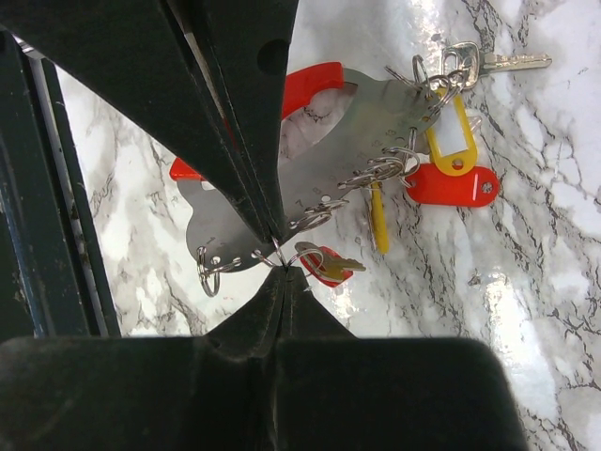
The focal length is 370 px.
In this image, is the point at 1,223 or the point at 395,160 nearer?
the point at 395,160

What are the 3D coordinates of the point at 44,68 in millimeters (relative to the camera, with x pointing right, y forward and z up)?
(-219, 308, 135)

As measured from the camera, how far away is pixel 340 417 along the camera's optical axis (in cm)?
3.0

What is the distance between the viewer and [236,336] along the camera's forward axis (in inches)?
3.19

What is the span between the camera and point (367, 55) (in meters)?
0.215

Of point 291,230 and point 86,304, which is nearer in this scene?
point 291,230

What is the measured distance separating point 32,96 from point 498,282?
38.8cm

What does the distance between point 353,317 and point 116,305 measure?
0.200 m

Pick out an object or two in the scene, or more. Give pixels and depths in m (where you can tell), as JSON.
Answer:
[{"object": "silvery holed plate", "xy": [318, 174], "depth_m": 0.165}, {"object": "yellow key", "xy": [377, 222], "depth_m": 0.214}, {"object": "red tag", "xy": [451, 185], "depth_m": 0.201}, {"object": "yellow tag", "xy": [451, 131], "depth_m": 0.198}, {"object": "small split ring", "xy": [279, 252]}]

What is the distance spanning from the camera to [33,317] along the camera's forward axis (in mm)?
337

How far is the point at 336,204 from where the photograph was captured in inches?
6.63

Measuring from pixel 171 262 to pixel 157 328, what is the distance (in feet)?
0.187

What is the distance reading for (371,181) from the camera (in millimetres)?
170

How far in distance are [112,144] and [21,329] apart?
0.207 m

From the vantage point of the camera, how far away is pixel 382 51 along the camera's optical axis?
0.211 m

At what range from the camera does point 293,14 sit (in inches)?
2.85

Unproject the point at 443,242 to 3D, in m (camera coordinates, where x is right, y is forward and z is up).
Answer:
(0.081, 0.212, -0.009)

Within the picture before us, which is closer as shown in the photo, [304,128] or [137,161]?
[304,128]
